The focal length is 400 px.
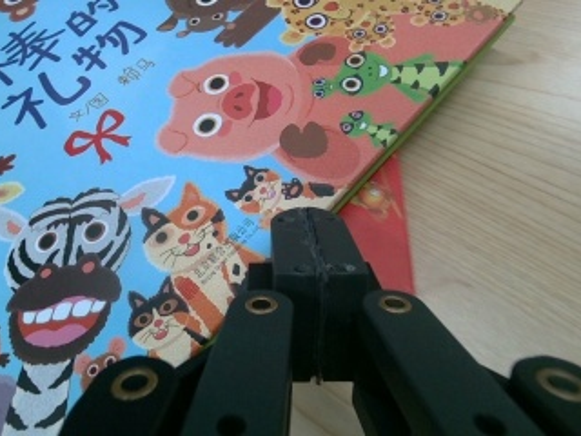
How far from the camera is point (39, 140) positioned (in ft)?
0.477

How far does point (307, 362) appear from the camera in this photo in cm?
7.8

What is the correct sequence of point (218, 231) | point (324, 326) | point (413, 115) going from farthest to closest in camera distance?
point (413, 115) > point (218, 231) > point (324, 326)

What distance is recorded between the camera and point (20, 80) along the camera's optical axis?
0.536 feet

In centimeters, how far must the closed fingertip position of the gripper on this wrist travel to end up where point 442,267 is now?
4.3

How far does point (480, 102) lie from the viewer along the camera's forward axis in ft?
0.476

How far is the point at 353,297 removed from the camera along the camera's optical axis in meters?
0.074

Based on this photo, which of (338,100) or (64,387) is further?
(338,100)

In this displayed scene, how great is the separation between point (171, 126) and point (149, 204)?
1.29 inches

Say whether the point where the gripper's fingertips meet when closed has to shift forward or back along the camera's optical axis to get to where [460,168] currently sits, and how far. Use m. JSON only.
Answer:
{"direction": "forward", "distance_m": 0.022}

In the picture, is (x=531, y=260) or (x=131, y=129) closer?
(x=531, y=260)

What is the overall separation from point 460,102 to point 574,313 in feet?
0.258

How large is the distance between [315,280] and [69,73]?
0.150 m

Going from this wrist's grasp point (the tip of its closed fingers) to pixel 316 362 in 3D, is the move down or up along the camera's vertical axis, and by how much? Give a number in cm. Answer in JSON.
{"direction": "down", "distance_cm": 2.2}

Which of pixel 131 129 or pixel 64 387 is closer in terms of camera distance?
pixel 64 387

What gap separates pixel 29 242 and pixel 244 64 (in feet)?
0.321

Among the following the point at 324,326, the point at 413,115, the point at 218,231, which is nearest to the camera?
the point at 324,326

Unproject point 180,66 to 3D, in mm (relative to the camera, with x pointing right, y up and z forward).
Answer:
(-43, 60, 153)

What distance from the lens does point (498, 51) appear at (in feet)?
0.507

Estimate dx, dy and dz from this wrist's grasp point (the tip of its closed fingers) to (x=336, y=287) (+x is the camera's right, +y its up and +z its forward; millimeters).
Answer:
(5, -6, -40)

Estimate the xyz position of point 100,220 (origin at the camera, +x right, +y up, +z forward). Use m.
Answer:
(-0.062, -0.001, 0.125)

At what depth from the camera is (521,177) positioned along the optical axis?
130 millimetres

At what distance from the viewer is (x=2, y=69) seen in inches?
6.66

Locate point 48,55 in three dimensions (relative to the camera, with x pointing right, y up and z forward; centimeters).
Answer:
(-10.8, 7.2, 16.9)

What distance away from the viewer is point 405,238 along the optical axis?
0.127 m

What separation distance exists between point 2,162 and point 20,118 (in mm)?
21
